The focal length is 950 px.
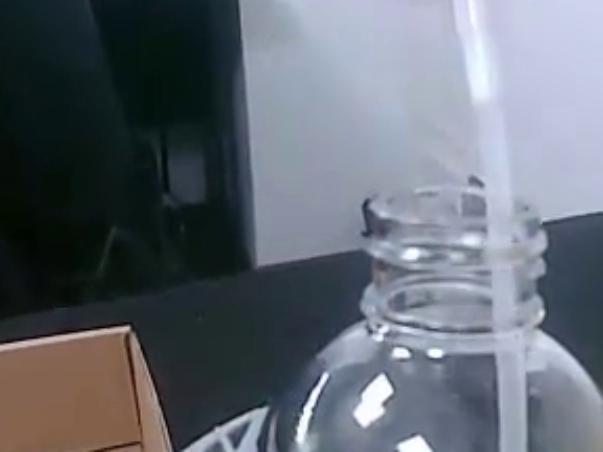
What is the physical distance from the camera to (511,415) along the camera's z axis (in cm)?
10.3

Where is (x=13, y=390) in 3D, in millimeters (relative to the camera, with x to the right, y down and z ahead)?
(-112, 65, 389)

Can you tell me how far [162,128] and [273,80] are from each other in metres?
0.21

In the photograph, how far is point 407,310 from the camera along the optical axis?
0.354 ft

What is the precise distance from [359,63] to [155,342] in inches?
46.88

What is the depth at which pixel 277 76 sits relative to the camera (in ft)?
5.23

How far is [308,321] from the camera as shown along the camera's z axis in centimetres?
50.8

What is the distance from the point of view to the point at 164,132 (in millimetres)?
1499

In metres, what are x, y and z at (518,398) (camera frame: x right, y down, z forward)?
(0.024, 0.019, 0.103)

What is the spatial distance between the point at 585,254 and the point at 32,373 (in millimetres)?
339

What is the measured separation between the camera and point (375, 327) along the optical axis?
111mm

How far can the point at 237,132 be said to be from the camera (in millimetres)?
1530

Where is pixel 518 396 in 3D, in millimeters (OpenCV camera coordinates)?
(24, 19, 103)

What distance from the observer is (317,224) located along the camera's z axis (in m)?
1.70

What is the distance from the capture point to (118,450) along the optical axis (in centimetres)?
40.8
